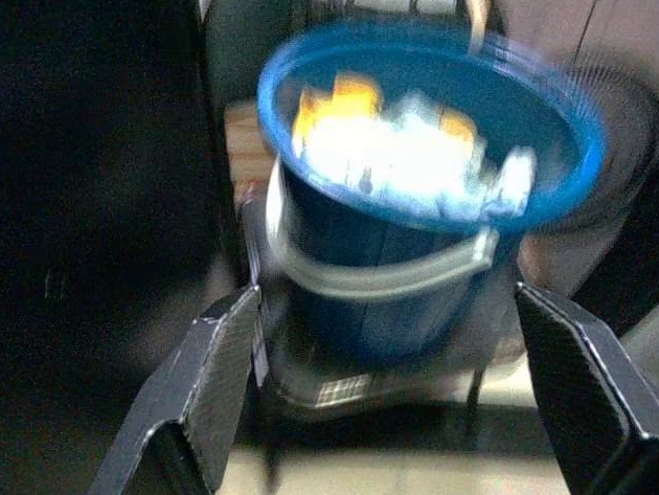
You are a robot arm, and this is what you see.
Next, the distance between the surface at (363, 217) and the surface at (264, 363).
297 millimeters
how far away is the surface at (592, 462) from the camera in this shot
73 millimeters
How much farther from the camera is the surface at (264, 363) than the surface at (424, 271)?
194 millimeters
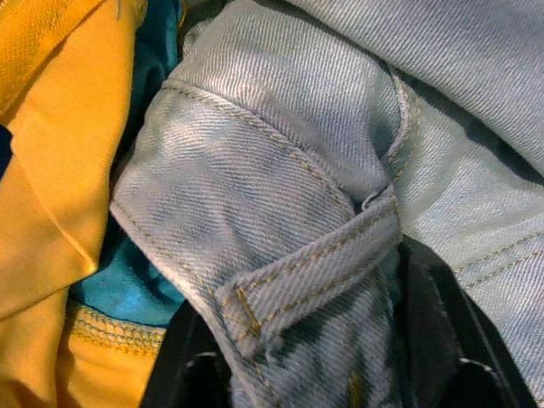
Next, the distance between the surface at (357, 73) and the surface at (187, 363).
73 millimeters
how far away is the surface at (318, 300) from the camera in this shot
68 millimeters
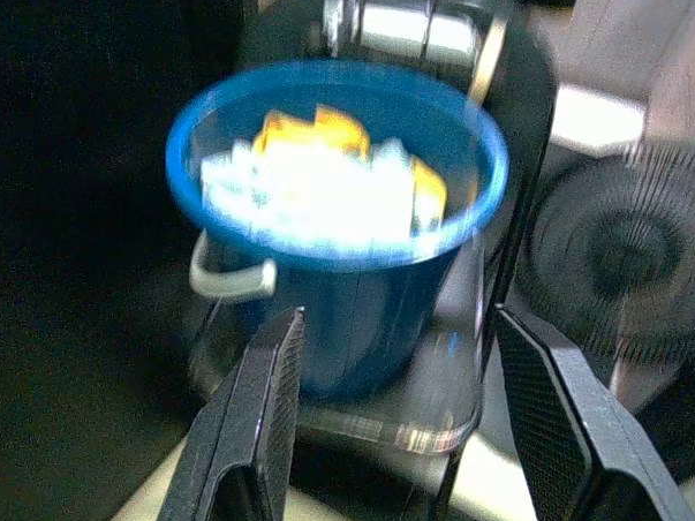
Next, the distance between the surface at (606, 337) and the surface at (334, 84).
567 millimeters
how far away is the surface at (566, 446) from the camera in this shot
74 millimeters
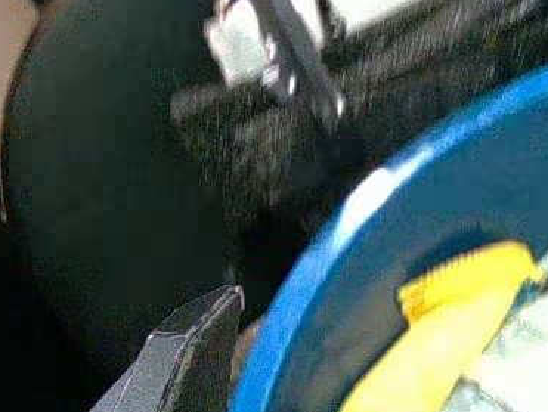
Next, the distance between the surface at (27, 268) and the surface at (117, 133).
78 millimeters
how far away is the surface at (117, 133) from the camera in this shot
274 millimeters
